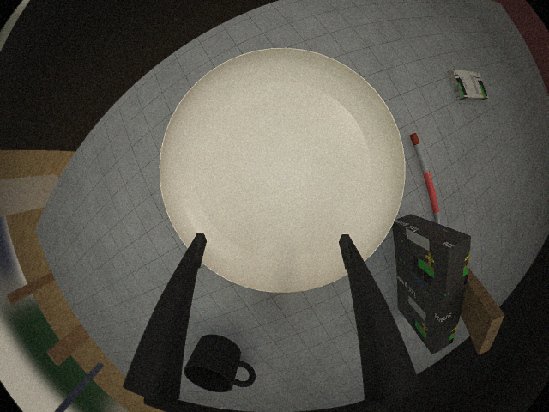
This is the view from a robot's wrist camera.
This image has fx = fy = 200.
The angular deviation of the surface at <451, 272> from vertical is 88 deg.
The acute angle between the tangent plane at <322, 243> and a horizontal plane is 1 deg.
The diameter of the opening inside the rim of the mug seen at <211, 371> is 2.6 inches.
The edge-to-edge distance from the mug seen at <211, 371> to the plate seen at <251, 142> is 4.9 inches.
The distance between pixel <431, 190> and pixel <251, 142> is 8.9 inches.
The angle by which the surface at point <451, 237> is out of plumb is 0 deg.
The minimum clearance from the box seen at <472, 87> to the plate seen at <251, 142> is 6.4 inches.
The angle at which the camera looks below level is 81 deg.
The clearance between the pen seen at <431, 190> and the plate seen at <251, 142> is 1.5 inches.
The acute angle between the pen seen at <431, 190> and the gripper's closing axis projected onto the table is 64 deg.
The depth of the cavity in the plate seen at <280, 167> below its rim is 1.1 inches.
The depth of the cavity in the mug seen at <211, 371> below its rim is 2.5 inches.
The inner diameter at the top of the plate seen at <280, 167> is 10.2 inches.
